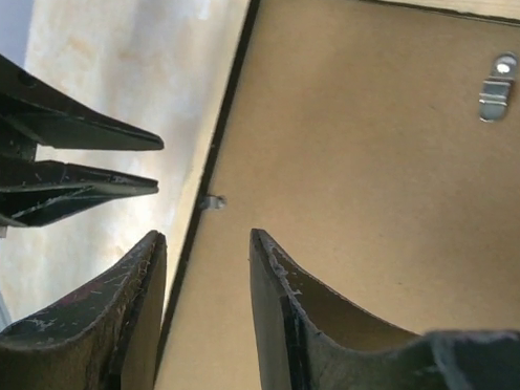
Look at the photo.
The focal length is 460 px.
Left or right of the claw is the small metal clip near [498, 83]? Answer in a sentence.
The lateral correction needed for the small metal clip near [498, 83] is to the right.

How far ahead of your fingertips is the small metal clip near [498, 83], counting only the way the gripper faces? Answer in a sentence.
Along the tool axis, the small metal clip near [498, 83] sits beyond the tool tip by 40mm.

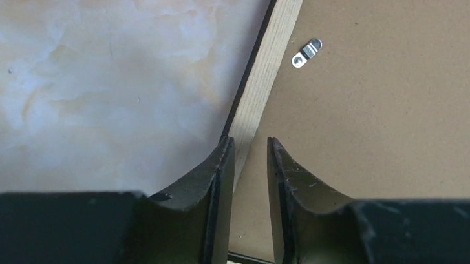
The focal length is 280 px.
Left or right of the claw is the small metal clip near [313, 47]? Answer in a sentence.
The lateral correction needed for the small metal clip near [313, 47] is to the right.

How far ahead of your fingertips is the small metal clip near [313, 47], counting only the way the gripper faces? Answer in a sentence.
Along the tool axis, the small metal clip near [313, 47] sits beyond the tool tip by 66mm.

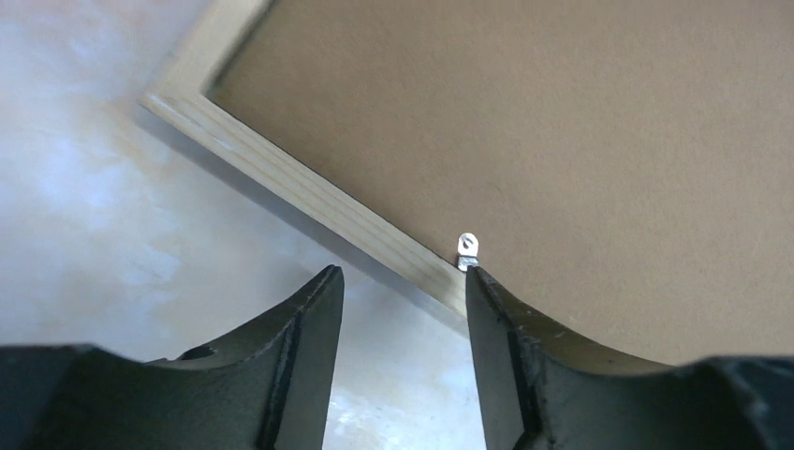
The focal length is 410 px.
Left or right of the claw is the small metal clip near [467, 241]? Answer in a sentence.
The lateral correction needed for the small metal clip near [467, 241] is to the right.

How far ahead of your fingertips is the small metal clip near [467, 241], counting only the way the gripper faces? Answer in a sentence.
Along the tool axis, the small metal clip near [467, 241] sits beyond the tool tip by 24mm.

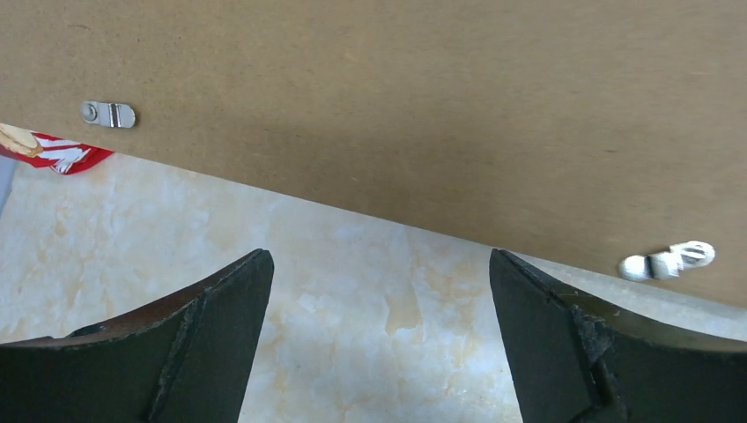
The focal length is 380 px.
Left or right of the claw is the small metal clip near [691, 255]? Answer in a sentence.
The lateral correction needed for the small metal clip near [691, 255] is to the right.

